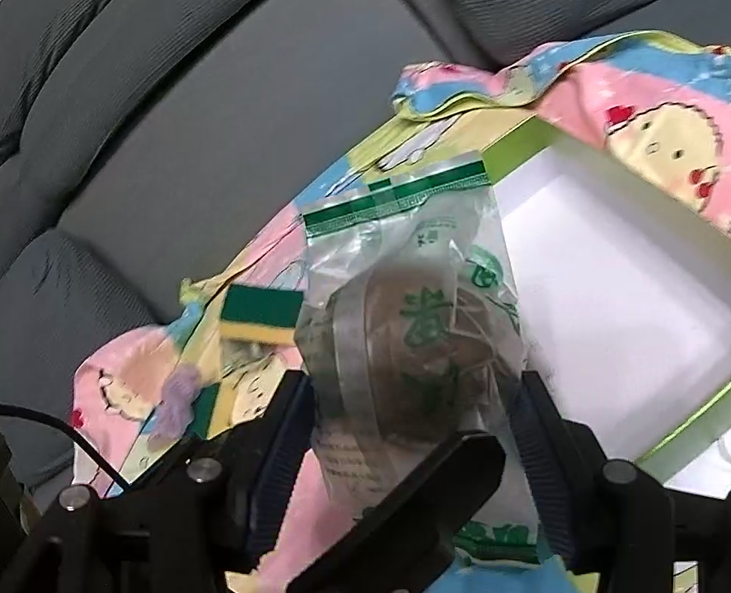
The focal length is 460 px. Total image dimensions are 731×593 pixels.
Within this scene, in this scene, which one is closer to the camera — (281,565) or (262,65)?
(281,565)

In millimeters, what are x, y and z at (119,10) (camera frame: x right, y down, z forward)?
(-435, -469, 590)

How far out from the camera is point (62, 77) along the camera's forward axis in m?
0.626

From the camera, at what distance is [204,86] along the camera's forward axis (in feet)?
2.257

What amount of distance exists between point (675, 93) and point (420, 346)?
0.418 m

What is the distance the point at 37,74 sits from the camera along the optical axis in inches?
24.64

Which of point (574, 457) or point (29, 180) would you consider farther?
point (29, 180)

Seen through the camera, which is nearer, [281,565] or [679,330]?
[679,330]

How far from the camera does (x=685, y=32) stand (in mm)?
396

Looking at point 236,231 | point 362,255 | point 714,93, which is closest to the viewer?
point 362,255

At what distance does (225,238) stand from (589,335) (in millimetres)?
680

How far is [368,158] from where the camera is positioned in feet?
2.218

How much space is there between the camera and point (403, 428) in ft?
0.364

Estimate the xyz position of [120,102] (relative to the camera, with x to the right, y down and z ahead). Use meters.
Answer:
(-0.429, -0.319, 0.661)

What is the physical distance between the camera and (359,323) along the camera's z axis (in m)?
0.110

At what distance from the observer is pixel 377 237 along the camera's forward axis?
13.8cm

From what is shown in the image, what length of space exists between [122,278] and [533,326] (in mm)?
780

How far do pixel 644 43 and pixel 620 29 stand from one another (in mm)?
108

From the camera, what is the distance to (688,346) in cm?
23.1

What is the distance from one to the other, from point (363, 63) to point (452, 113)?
7.97 inches

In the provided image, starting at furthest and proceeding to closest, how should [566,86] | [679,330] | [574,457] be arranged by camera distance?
[566,86] > [679,330] > [574,457]

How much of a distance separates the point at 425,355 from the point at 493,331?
1.8 centimetres

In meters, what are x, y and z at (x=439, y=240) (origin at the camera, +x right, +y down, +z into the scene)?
(0.020, -0.015, 0.122)
